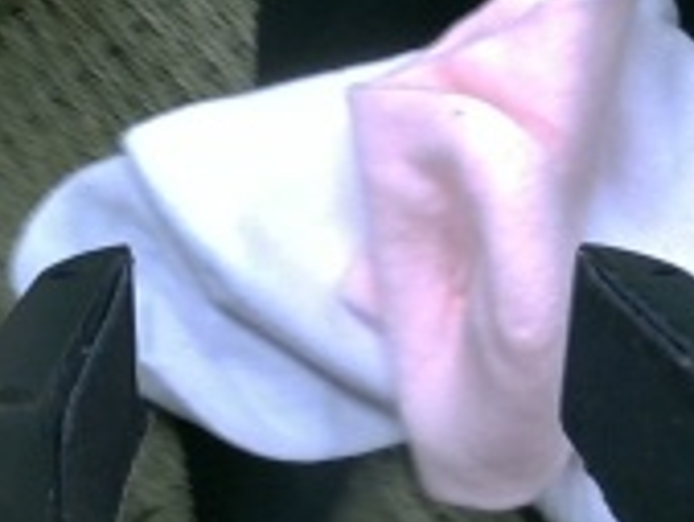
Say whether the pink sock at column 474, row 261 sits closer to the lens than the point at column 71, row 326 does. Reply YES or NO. NO
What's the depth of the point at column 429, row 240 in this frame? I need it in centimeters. That's 17.0 cm.
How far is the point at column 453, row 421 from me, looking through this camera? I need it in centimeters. Roughly 17.2 cm.
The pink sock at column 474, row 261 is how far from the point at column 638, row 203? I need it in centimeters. About 4.7 cm apart.
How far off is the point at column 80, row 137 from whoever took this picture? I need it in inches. Roughly 9.6 in.
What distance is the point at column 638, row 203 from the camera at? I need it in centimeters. It's about 18.8 cm away.
